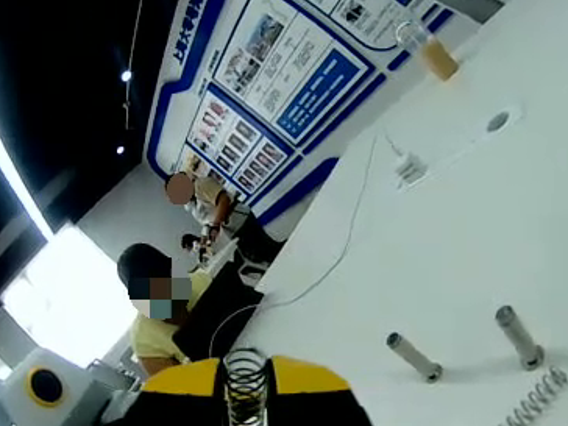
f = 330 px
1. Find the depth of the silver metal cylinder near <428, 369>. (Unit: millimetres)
193
